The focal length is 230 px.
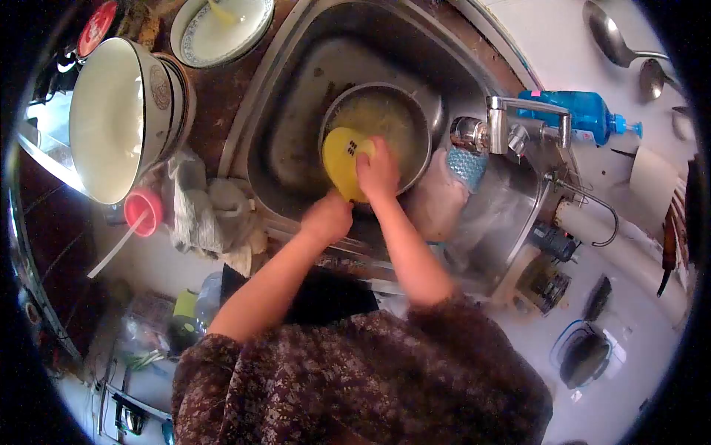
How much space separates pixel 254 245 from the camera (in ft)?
0.987

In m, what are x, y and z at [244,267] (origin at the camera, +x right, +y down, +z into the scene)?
(-0.160, 0.081, 0.295)

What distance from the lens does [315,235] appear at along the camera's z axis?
29.1 centimetres

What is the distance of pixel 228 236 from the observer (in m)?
0.269

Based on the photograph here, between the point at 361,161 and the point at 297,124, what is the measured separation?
0.562 ft

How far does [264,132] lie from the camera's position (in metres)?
0.400

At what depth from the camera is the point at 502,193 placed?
566 millimetres

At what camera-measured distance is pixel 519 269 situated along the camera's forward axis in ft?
1.819

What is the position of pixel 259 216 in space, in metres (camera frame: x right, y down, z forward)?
(-0.135, 0.007, 0.301)

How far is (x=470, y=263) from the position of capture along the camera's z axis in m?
0.608

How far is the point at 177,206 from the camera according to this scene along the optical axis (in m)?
0.219

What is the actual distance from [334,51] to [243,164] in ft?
1.045

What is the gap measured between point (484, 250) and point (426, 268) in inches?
15.10

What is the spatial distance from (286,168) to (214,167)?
20.4 centimetres

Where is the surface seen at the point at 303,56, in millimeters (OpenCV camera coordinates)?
(-106, -315, 377)

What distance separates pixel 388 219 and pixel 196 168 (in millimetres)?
288

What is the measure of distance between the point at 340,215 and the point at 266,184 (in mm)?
201

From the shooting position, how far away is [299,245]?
0.908ft
